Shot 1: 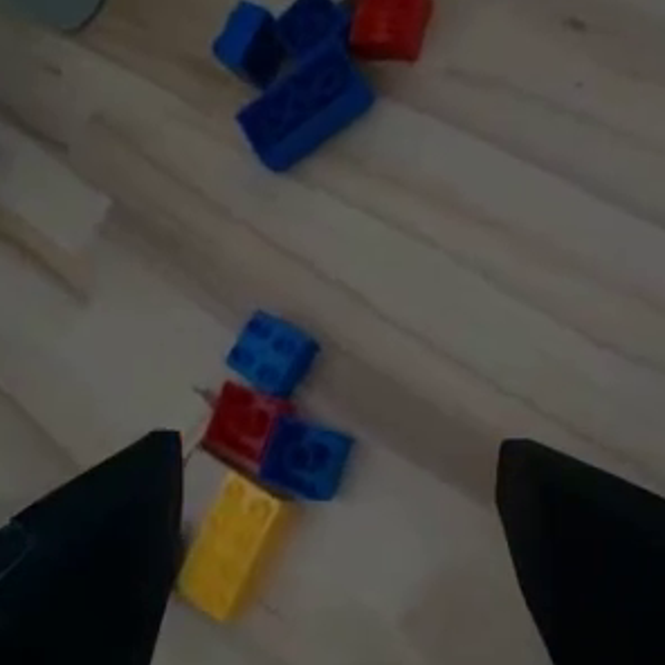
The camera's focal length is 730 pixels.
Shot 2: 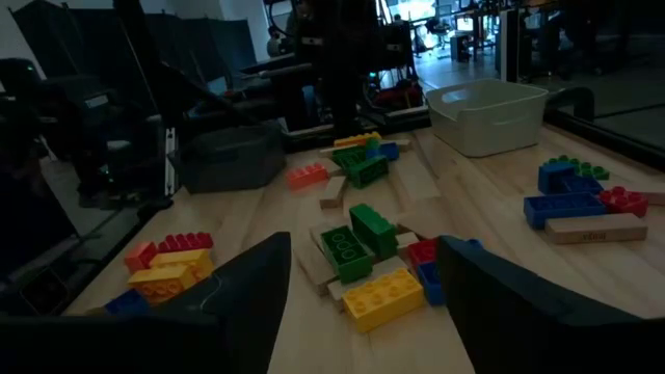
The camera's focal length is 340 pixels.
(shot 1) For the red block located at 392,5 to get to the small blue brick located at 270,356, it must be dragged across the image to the left.
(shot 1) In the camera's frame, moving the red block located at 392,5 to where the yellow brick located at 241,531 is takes 2.9 inches left, 9.9 inches down and 0.5 inches back.
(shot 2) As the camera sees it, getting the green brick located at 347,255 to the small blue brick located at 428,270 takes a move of 2.8 inches right, 0.4 inches down and 0.7 inches back.
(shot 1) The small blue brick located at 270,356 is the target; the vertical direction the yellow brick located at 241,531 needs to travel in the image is up.
